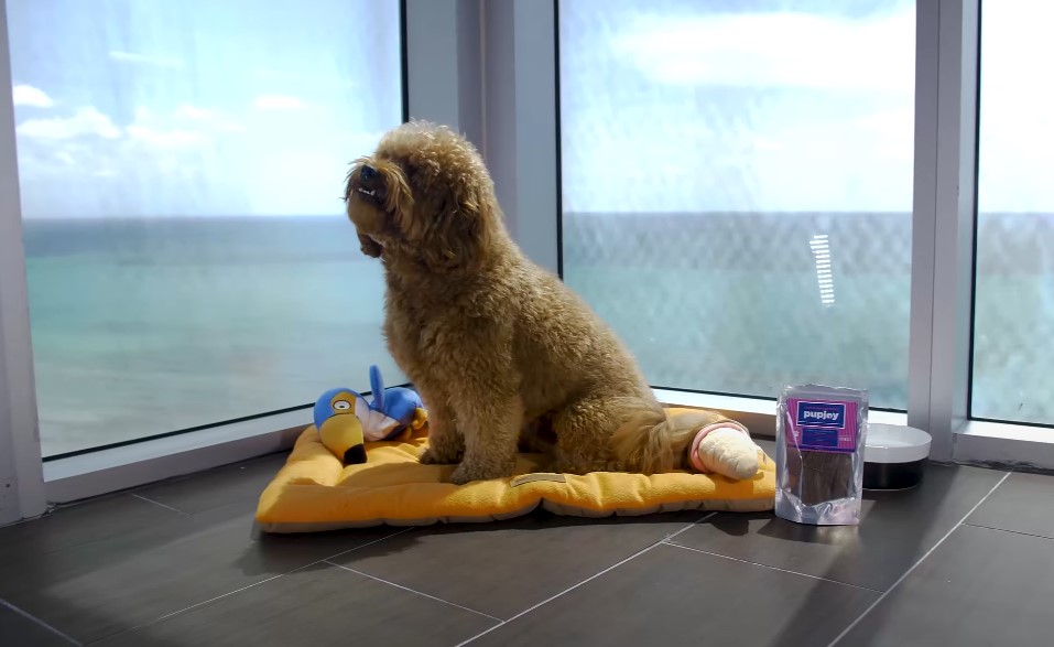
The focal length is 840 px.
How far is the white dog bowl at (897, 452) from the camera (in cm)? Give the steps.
Edge pixels: (864, 456), (928, 456)
True span ≈ 17.3 cm
Span in the image = 928 - 864 = 64 px
Depth = focal length · true span / span in the image = 840 · 17.3 / 64 = 227.1 cm
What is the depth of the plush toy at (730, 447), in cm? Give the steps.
Edge pixels: (688, 453), (763, 453)
True span ≈ 19.3 cm
Span in the image = 763 - 688 = 75 px
Depth = focal length · true span / span in the image = 840 · 19.3 / 75 = 216.2 cm
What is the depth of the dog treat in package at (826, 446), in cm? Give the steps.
Edge pixels: (825, 386), (815, 525)
True span ≈ 33.8 cm
Span in the image = √((825 - 815)² + (525 - 386)²) = 139 px
Depth = focal length · true span / span in the image = 840 · 33.8 / 139 = 204.3 cm
